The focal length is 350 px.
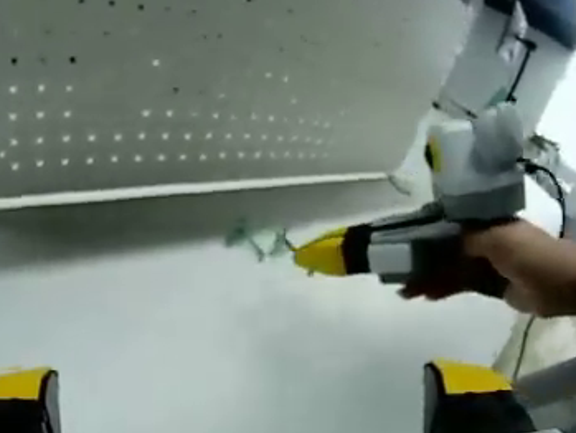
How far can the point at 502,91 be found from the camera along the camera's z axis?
1832 millimetres

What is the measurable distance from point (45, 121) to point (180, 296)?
0.655ft

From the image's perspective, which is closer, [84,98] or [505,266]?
[505,266]

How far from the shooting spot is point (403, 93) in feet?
1.75

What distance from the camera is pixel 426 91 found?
572 mm

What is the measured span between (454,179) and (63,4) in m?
0.31

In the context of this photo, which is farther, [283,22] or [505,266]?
[283,22]

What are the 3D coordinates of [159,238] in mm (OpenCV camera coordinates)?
(-127, 23, 331)

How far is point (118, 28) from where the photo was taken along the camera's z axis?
0.24 m

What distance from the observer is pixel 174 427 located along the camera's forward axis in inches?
7.86

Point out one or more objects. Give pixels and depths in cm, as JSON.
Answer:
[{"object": "white perforated mounting plate", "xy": [165, 33], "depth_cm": 26.5}, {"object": "white table", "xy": [200, 362], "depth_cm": 24.9}]

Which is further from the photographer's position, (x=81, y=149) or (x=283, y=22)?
(x=283, y=22)

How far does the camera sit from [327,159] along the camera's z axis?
531 millimetres

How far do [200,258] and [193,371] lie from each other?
0.399 feet

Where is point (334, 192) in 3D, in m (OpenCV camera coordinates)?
(0.073, -0.037, 0.546)

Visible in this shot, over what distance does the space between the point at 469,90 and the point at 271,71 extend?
17.191ft

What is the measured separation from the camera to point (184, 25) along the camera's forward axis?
0.27m

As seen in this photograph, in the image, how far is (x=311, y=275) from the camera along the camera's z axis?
37.7 cm
